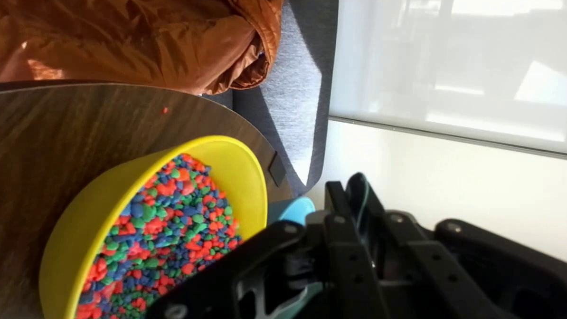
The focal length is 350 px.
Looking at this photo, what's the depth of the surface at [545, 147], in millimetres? 1626 mm.
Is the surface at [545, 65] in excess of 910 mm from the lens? Yes.
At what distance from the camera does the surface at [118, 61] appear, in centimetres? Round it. 60 cm.
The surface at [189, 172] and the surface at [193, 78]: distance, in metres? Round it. 0.45 m.
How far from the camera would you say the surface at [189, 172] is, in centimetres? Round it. 24 cm.
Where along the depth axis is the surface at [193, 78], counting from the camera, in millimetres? 655 mm.
